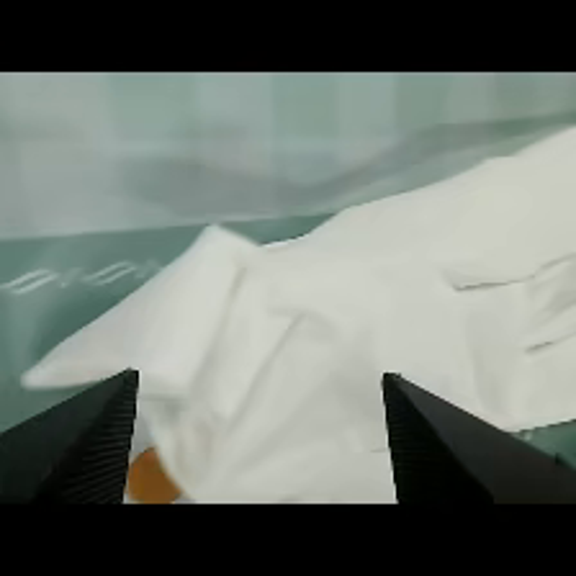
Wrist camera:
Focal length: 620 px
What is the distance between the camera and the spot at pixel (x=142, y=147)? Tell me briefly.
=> Roughly 267mm from the viewpoint.
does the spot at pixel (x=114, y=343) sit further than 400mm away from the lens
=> No.
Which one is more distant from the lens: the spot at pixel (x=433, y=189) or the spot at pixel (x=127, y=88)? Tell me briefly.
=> That would be the spot at pixel (x=433, y=189).
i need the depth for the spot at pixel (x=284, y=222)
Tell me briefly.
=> Around 319mm.
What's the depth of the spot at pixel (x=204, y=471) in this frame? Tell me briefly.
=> The spot at pixel (x=204, y=471) sits about 331mm away.
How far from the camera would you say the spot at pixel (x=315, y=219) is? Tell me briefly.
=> The depth is 330mm.
